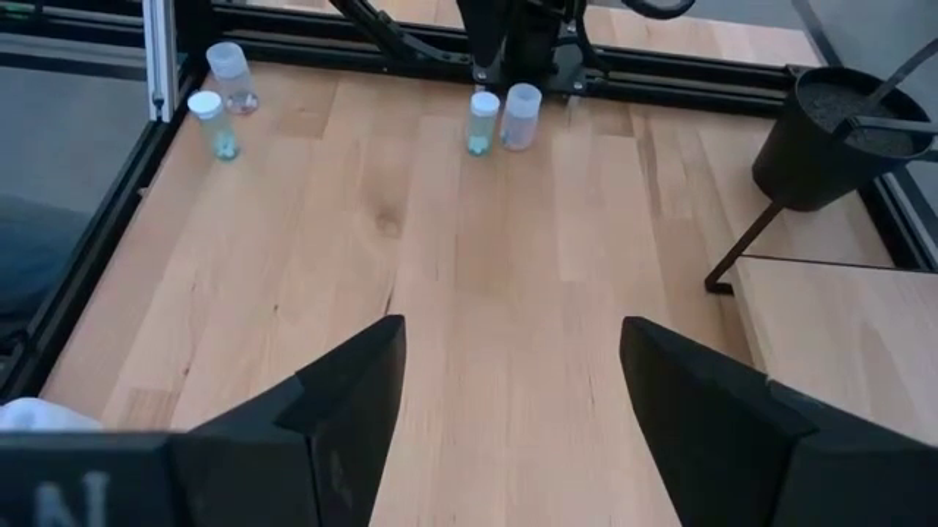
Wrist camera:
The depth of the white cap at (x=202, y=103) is 41.4 cm.
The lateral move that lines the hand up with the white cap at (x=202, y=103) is 24.4 cm to the left.
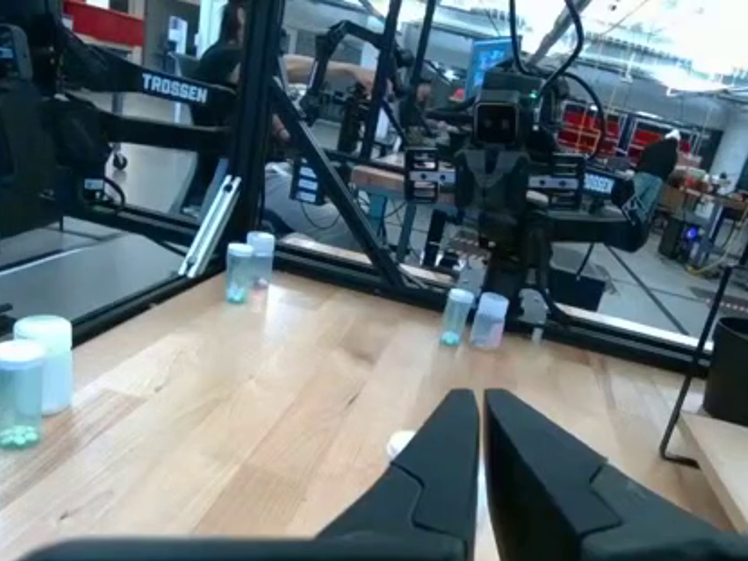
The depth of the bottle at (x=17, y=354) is 33.9 cm.
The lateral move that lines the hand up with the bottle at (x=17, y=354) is 25.2 cm to the left.
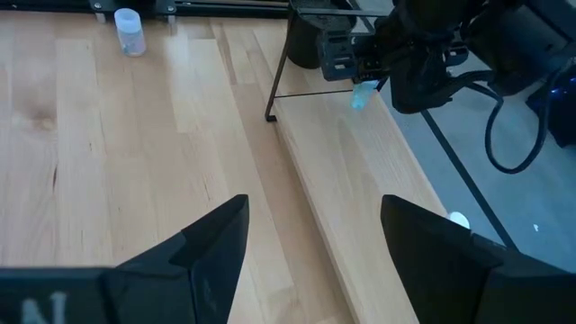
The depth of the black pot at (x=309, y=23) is 45.7 cm.
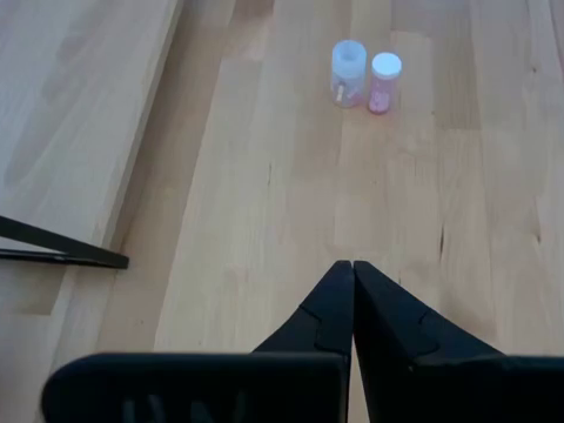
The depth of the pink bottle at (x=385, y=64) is 34.2 cm.
